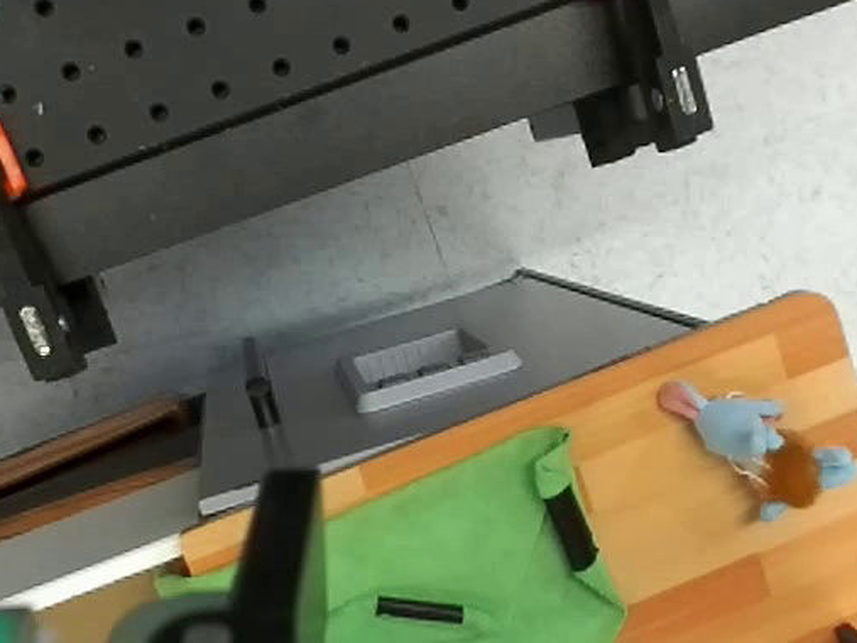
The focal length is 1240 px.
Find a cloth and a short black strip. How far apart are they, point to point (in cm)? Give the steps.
Cloth: at (452, 544), depth ≈ 68.6 cm
Short black strip: at (430, 611), depth ≈ 68.2 cm
Difference across the image ≈ 3.9 cm
Depth difference = 68.6 − 68.2 = 0.4 cm
Straight-line distance = √(difference across the image² + depth difference²) = √(3.9² + 0.4²) = 3.9 cm
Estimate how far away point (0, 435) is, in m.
1.223
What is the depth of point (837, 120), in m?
1.290
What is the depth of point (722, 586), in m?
0.714
